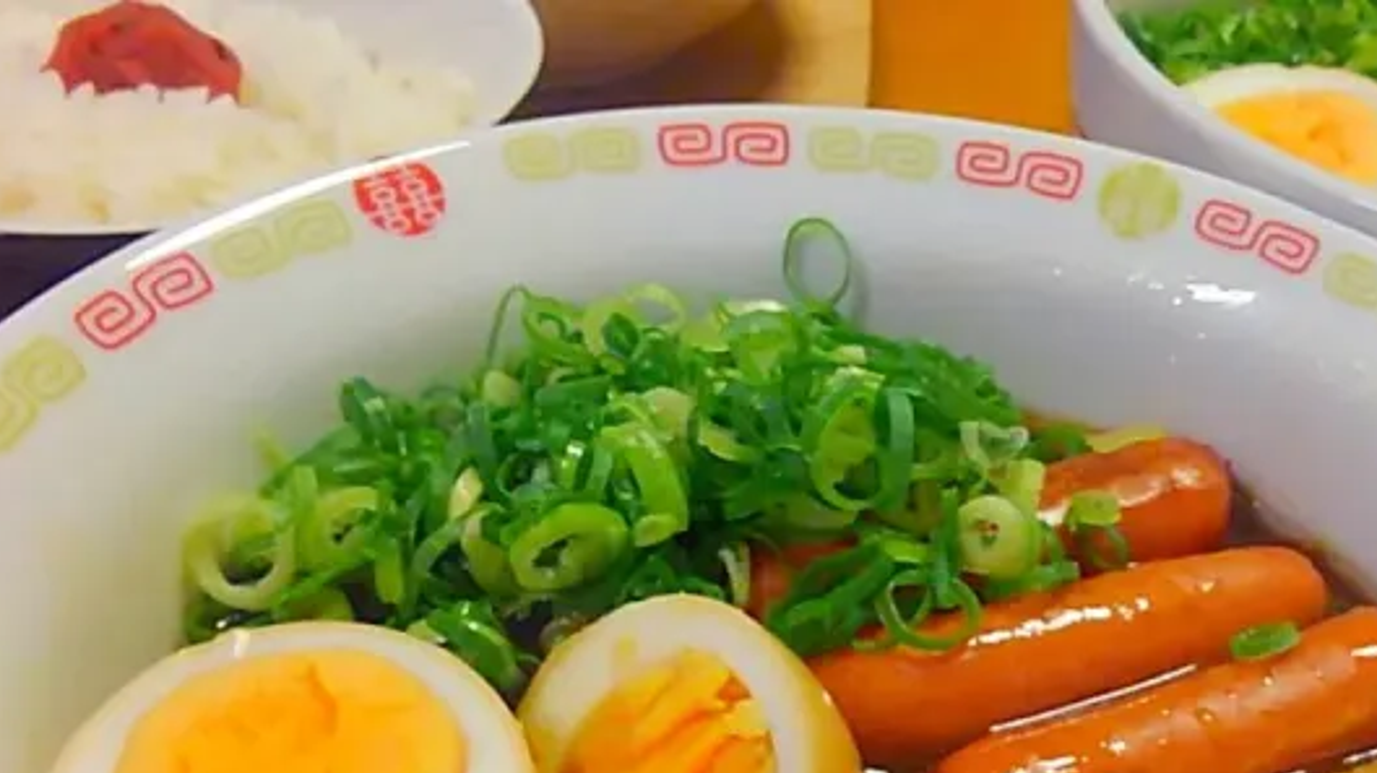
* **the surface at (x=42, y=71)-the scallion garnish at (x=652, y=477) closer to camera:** scallion garnish at (x=652, y=477)
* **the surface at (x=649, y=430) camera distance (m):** 0.33
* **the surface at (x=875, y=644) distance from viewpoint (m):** 0.34
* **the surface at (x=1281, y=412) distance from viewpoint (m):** 0.36
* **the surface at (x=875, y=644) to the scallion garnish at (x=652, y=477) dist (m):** 0.03
